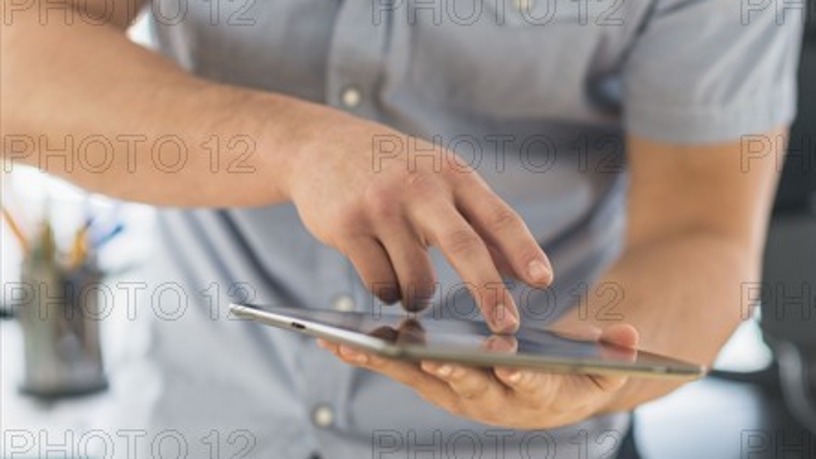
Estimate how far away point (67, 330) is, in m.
1.996
